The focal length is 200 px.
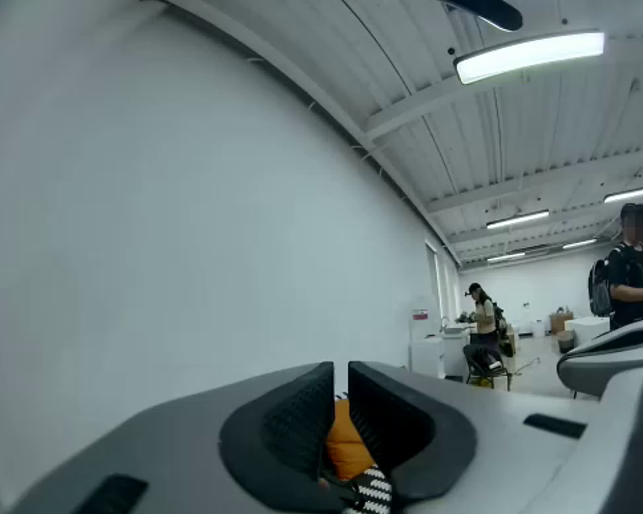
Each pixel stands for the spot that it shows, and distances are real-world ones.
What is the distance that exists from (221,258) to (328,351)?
2.385ft

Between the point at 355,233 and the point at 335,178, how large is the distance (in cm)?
43.6

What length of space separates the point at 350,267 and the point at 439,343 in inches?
47.50

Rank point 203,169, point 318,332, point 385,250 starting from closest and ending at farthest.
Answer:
1. point 203,169
2. point 318,332
3. point 385,250

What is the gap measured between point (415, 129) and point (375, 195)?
2.509 feet

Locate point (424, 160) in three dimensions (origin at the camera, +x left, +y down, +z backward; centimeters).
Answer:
(-114.1, -111.8, -198.6)

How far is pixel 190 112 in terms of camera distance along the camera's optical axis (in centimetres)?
72.0

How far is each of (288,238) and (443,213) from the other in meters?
2.985

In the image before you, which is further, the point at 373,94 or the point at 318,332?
the point at 373,94

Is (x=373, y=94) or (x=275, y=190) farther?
(x=373, y=94)

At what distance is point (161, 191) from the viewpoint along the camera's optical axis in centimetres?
60.9

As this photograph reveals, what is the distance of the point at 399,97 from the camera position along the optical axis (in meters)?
1.347

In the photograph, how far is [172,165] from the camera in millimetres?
647

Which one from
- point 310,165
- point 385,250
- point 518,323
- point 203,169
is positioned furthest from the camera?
point 518,323

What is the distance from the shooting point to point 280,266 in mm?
942

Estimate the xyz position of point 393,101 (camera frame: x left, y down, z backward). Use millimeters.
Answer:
(-577, -1318, -1391)

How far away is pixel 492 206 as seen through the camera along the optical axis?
2.597m

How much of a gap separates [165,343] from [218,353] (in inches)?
7.40

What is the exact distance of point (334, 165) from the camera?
4.837ft

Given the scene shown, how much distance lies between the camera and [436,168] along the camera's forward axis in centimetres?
207.7

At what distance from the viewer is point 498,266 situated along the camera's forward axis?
3.708m

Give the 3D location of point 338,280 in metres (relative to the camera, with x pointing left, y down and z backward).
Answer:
(-0.102, 0.148, -1.225)

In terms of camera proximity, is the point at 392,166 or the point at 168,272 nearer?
the point at 168,272
